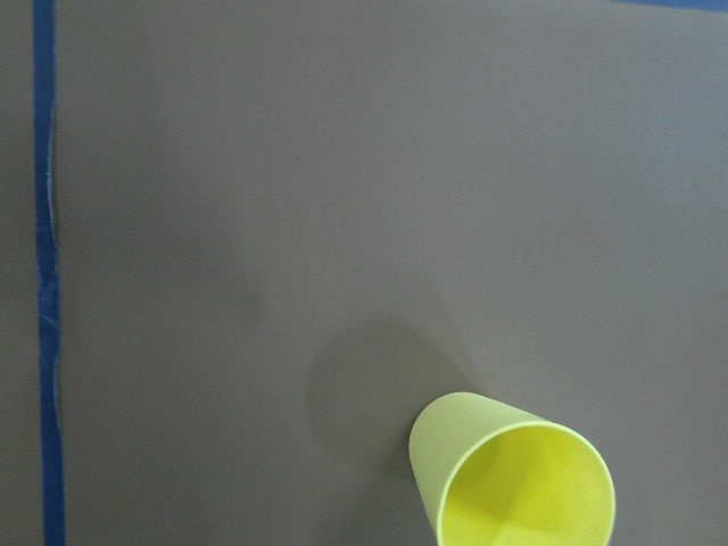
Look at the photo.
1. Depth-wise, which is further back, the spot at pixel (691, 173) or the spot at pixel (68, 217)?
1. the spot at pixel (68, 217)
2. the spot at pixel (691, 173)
2.
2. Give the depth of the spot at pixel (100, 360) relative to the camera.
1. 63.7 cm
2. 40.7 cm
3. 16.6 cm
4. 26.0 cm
4.
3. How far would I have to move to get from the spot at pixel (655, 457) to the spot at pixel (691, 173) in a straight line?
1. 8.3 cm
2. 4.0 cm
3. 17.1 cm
3.
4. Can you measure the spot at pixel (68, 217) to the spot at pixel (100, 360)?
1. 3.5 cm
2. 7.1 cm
2.
